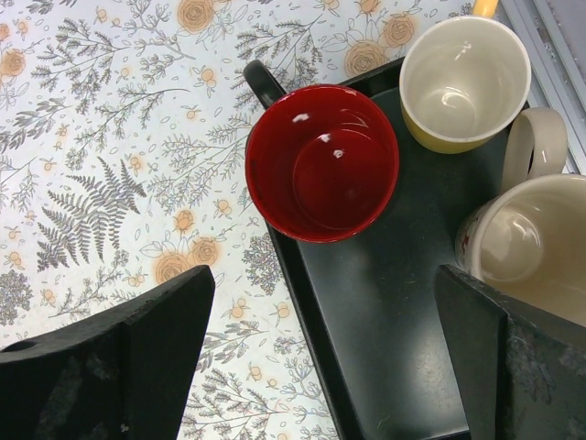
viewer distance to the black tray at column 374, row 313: 14.2 inches
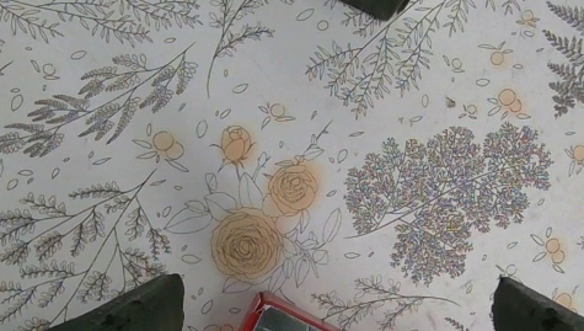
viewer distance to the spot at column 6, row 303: 11.1 inches
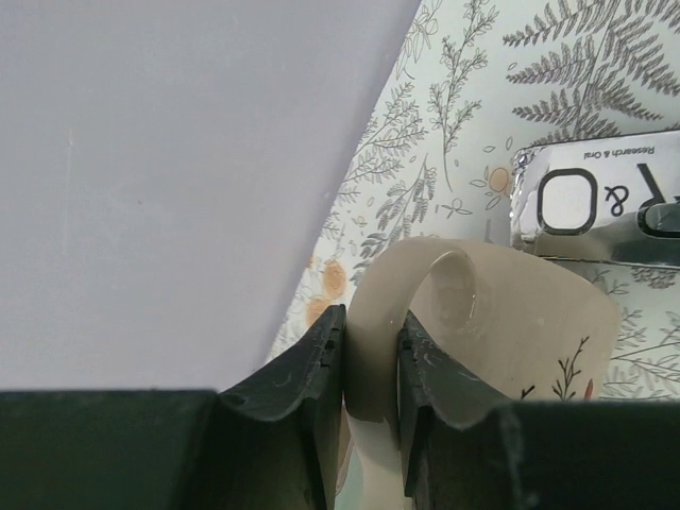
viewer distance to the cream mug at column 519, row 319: 6.1 inches
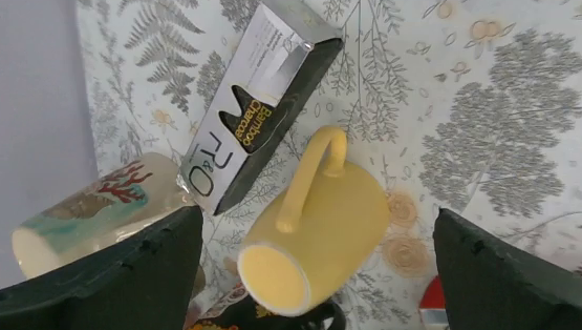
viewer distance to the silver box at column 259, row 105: 12.6 inches
